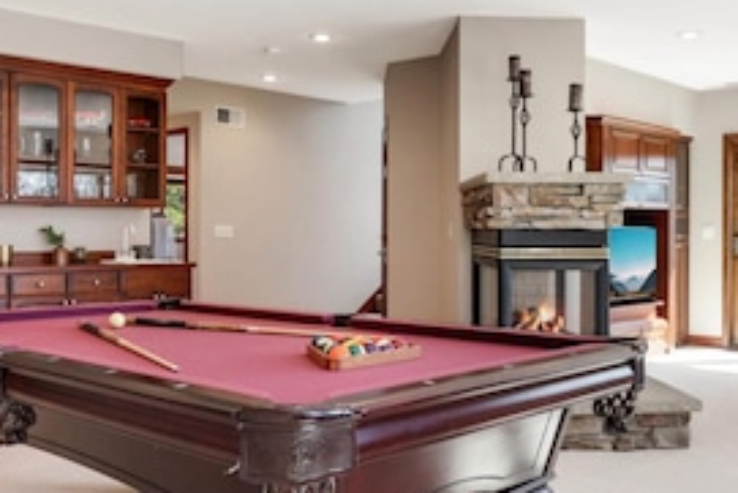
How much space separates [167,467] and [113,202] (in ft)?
13.9

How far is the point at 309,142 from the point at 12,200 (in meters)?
3.51

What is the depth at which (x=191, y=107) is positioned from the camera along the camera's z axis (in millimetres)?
7804

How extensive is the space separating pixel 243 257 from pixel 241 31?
2557 millimetres

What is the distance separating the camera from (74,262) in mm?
5832

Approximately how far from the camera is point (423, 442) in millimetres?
1776

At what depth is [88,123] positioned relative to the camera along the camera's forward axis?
5903 mm

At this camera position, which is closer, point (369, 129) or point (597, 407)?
point (597, 407)

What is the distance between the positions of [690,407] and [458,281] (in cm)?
188

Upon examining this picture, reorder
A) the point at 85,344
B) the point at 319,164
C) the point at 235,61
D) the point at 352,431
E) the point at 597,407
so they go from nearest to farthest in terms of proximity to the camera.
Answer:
the point at 352,431, the point at 597,407, the point at 85,344, the point at 235,61, the point at 319,164

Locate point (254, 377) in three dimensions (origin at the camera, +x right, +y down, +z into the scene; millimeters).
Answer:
(-261, 303, 2048)

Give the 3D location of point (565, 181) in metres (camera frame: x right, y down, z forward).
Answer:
(1.18, -0.39, 5.20)

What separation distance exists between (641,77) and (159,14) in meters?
4.10

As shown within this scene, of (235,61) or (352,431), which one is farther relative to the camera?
(235,61)

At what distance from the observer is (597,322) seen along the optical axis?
5.39m

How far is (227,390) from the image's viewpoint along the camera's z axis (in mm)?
1734

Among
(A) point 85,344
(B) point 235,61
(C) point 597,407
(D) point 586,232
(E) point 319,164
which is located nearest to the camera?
(C) point 597,407

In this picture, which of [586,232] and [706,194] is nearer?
[586,232]

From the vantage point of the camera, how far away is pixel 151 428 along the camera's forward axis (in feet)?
5.88

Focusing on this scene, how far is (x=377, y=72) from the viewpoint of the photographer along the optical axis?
289 inches

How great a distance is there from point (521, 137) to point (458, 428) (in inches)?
158

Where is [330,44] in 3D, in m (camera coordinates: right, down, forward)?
(-0.27, -1.46, 6.37)

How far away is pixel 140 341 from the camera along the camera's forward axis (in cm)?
275
